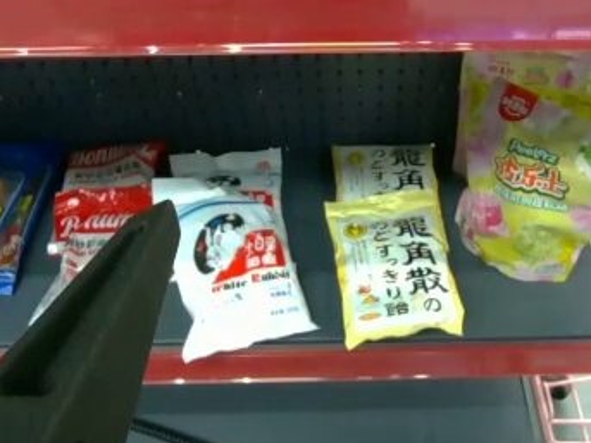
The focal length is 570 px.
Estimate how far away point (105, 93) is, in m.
0.672
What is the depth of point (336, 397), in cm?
94.2
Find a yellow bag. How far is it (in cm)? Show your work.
Location: (398, 288)
Edges: (339, 277), (446, 261)
Apparent span = √((446 - 339)² + (277 - 261)²) = 108 px
Actual span ≈ 12.0 cm
Distance from the camera = focal length · actual span / apparent span = 570 · 12.0 / 108 = 63.3 cm
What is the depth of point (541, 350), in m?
0.603
